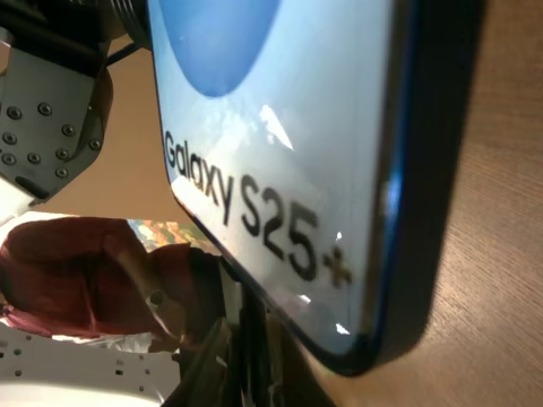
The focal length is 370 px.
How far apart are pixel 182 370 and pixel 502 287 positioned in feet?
0.993

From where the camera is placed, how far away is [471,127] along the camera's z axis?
10.09 inches

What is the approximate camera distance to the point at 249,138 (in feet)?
0.162

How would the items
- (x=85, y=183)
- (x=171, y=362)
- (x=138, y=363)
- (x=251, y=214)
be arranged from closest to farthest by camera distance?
(x=251, y=214), (x=138, y=363), (x=171, y=362), (x=85, y=183)

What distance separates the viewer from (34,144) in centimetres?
17.3

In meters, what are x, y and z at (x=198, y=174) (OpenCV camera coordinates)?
(-0.014, -0.006, 0.069)

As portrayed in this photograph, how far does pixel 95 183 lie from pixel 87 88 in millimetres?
748

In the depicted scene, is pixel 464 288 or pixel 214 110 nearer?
pixel 214 110

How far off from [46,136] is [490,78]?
265 millimetres

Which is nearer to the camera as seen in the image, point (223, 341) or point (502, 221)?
point (223, 341)

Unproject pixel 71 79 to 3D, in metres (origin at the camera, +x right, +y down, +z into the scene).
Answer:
(-0.093, -0.058, 0.163)

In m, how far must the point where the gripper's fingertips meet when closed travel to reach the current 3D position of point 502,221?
0.203

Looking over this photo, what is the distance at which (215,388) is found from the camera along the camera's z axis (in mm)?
61

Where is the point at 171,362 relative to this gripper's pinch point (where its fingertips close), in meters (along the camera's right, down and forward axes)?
(-0.097, 0.133, 0.284)

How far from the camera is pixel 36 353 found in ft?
0.990

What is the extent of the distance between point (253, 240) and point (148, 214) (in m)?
0.901

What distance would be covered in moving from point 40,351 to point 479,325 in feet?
1.130

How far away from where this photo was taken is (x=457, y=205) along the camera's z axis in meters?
0.263

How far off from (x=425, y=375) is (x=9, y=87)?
32.0 cm

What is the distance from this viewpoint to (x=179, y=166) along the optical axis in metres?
0.081

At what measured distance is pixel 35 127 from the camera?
0.169 meters

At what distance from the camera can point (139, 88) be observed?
0.786m

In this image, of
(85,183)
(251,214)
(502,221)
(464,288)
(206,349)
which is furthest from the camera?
(85,183)

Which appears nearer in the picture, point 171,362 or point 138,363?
point 138,363

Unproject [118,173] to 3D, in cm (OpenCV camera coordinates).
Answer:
(-36.4, -7.1, 84.3)

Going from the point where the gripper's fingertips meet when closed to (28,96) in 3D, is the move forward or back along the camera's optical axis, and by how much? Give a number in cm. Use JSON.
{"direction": "forward", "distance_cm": 6.8}

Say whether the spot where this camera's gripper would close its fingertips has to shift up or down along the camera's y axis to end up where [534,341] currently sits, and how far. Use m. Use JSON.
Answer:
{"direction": "down", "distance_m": 0.041}
